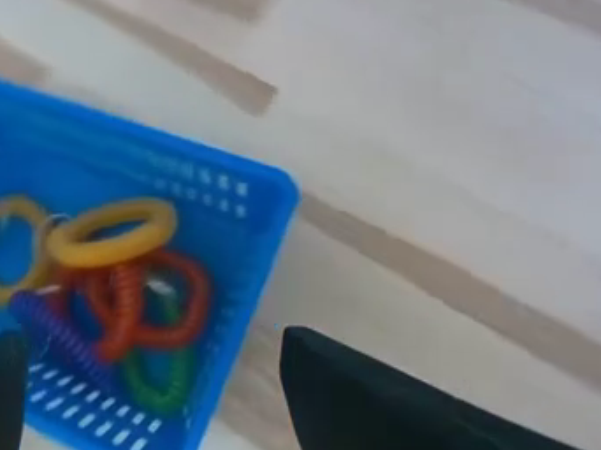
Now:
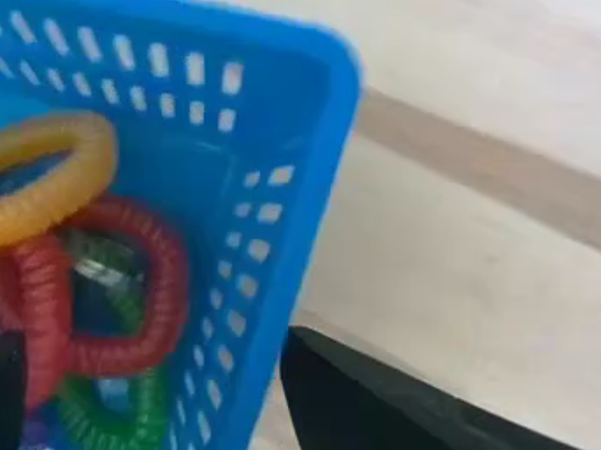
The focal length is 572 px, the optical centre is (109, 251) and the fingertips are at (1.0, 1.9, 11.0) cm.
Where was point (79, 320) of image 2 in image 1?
[142, 313]
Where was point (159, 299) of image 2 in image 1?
[191, 306]
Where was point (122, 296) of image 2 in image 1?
[173, 306]
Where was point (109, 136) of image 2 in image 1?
[173, 212]
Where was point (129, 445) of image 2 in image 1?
[165, 399]
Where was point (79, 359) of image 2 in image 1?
[140, 336]
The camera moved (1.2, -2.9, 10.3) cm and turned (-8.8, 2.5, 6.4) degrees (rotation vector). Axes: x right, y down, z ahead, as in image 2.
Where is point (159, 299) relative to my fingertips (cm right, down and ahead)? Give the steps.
In image 1: (191, 306)
Lens distortion: small
Without the rotation = (191, 306) rotated by (8.8, -2.5, -6.4) degrees = (166, 210)
Parallax in y = 210 - 299 = -89 px
Pixels from centre = 210 - 251 = -41 px
Depth = (focal length * move down - pixels from centre * move ahead) / parallax = (572 * (-2.9) - (-41) * 10.3) / (-89) = (-1658.8 - (-422.3)) / (-89) = -1236.5 / (-89) = 13.9 cm
Right of the camera = (x - centre x) * depth / focal length = (159 - 109) * 13.9 / 572 = 1.2 cm
Down from the camera = (y - centre y) * depth / focal length = (299 - 251) * 13.9 / 572 = 1.2 cm
Offset = (right, down, depth) - fingertips = (1.2, 1.2, 13.9) - (1.0, 1.9, 11.0) = (0.2, -0.7, 2.9) cm
Between the fingers? no
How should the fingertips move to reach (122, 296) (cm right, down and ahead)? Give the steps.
In image 1: (173, 306)
Lens distortion: small
Without the rotation = (173, 306) rotated by (8.8, -2.5, -6.4) degrees = (149, 212)
Parallax in y = 212 - 296 = -84 px
Pixels from centre = 212 - 251 = -39 px
Depth = (focal length * move down - pixels from centre * move ahead) / parallax = (572 * (-2.9) - (-39) * 10.3) / (-84) = (-1658.8 - (-401.7)) / (-84) = -1257.1 / (-84) = 15.0 cm
Right of the camera = (x - centre x) * depth / focal length = (122 - 109) * 15.0 / 572 = 0.3 cm
Down from the camera = (y - centre y) * depth / focal length = (296 - 251) * 15.0 / 572 = 1.2 cm
Offset = (right, down, depth) - fingertips = (0.3, 1.2, 15.0) - (1.0, 1.9, 11.0) = (-0.7, -0.7, 4.0) cm
Between the fingers? no
